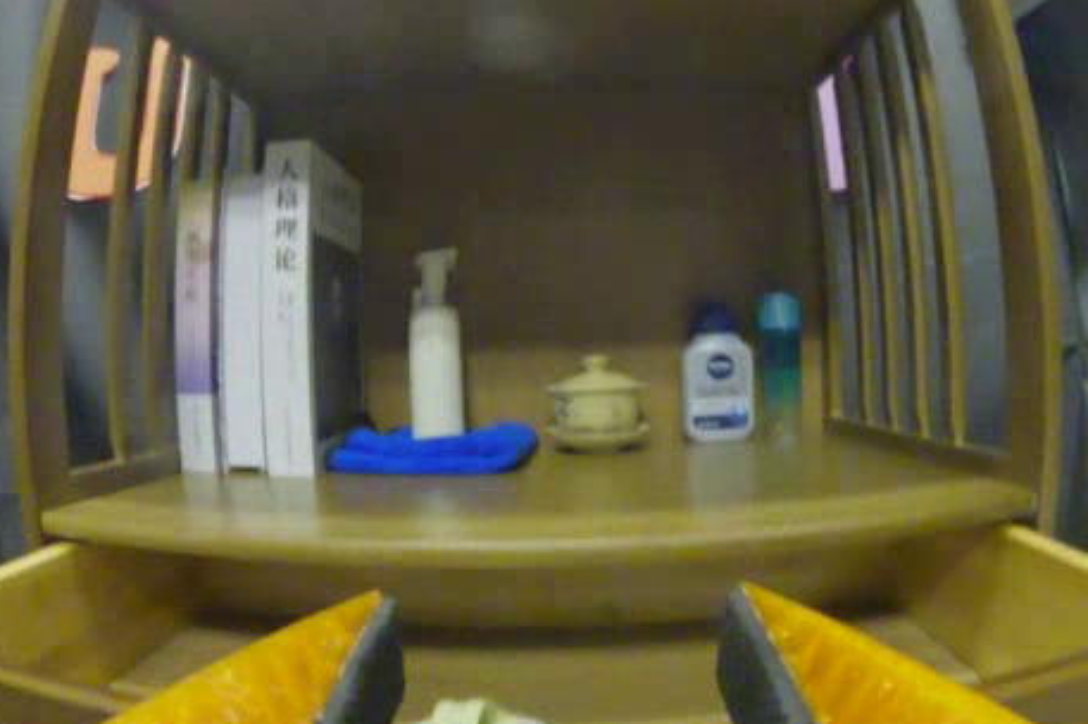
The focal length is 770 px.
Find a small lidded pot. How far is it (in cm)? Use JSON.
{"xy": [596, 398], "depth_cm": 60.4}
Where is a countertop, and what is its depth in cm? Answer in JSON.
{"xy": [555, 510], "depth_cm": 40.7}
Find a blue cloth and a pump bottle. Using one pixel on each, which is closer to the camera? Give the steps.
Blue cloth: pixel (432, 451), depth ≈ 53.3 cm
Pump bottle: pixel (436, 344), depth ≈ 63.6 cm
Depths: 53.3 < 63.6
Answer: blue cloth
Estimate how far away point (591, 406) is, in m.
0.604
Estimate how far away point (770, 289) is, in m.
0.694
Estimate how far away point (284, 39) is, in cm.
53.8
